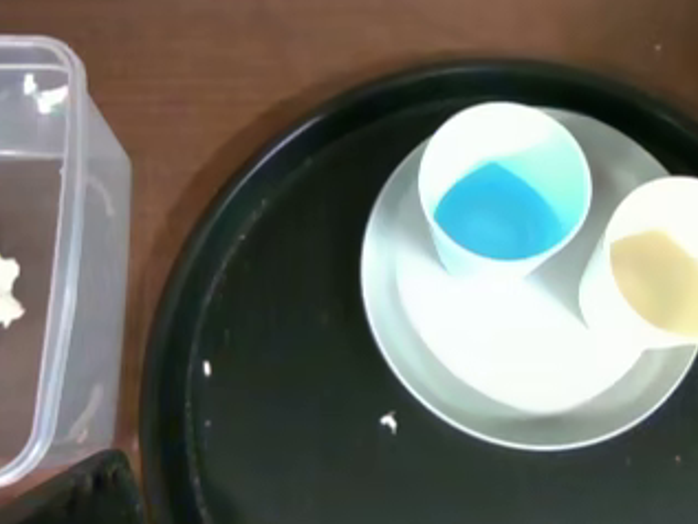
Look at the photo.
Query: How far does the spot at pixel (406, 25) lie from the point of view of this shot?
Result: 44.4 cm
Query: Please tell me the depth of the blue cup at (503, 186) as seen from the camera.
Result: 37.2 cm
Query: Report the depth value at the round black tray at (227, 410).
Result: 37.9 cm
